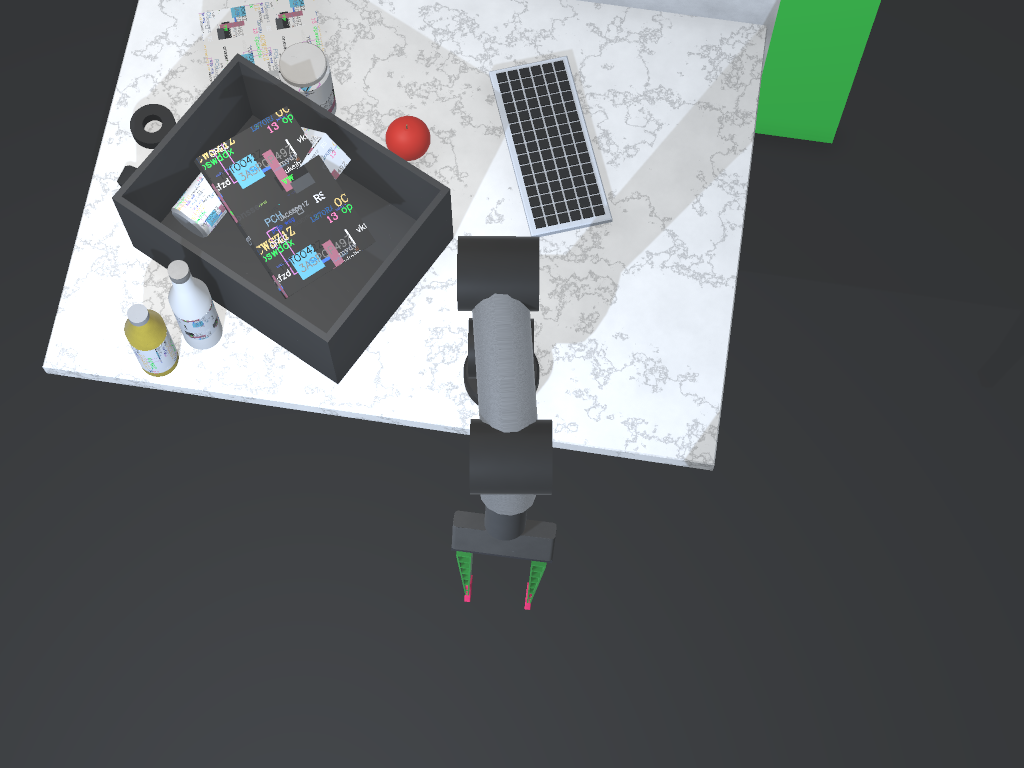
> From this photo, how wide is the keyboard? Reply in plain English.
To fit around the keyboard, the fingers should spread 0.13 meters.
> Estimate how far from the lens the bottle @ column 193, row 307 is. Reply in plain English.
The bottle @ column 193, row 307 is at a depth of 2.69 meters.
> depth of the book @ column 258, row 33
Reply in plain English.
The range from the camera to the book @ column 258, row 33 is 3.00 meters.
